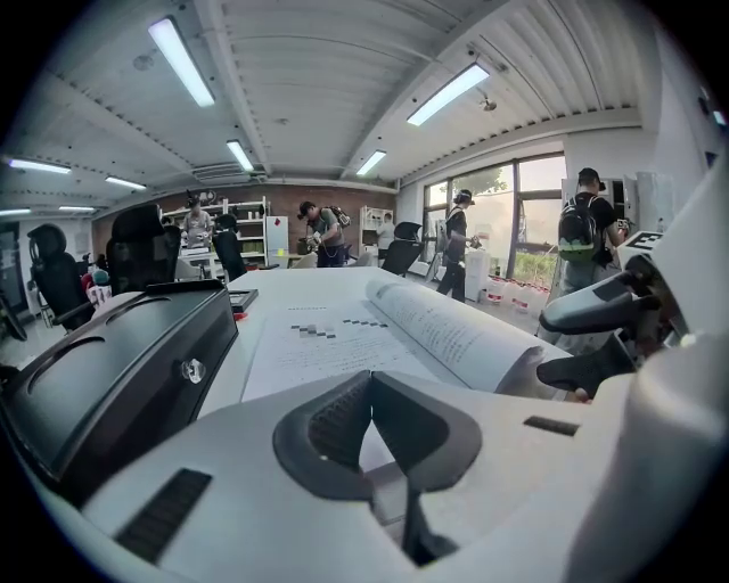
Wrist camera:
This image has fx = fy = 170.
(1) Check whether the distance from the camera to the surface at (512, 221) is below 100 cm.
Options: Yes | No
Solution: No
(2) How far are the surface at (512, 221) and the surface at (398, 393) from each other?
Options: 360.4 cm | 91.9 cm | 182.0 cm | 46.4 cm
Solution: 360.4 cm
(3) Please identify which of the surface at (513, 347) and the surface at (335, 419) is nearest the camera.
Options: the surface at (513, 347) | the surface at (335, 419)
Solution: the surface at (335, 419)
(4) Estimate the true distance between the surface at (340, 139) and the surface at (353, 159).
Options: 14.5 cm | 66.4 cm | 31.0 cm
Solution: 66.4 cm
